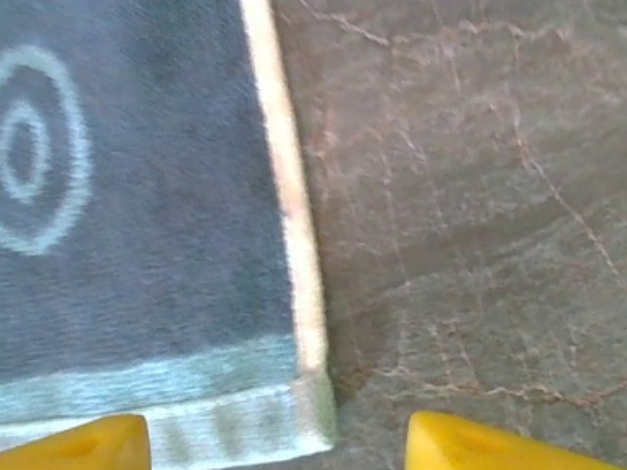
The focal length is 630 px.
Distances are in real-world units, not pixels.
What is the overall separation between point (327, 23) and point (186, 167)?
0.141ft

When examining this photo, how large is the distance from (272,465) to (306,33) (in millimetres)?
91

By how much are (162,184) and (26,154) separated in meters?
0.04

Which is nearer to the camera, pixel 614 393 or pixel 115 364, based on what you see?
pixel 614 393

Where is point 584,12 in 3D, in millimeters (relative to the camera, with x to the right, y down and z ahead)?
(50, -42, 118)

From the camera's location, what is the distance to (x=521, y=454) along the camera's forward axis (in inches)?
3.09

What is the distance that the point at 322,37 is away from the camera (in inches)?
5.09

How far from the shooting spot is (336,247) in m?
0.13

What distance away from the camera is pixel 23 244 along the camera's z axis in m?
0.15

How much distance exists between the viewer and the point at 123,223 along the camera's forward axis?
0.14 meters

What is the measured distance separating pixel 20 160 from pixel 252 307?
0.07 m

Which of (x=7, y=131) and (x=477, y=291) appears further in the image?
(x=7, y=131)

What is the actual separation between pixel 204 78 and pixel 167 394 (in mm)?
70

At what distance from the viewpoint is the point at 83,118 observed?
143mm

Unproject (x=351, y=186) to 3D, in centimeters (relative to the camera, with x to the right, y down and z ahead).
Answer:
(0.8, -1.0, 12.9)

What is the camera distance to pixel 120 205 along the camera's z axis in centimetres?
14.1

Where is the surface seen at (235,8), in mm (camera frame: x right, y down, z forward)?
(-17, -49, 133)

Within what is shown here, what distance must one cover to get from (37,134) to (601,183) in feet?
0.40

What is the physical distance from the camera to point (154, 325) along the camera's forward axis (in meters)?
0.14

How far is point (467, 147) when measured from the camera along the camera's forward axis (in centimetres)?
12.4
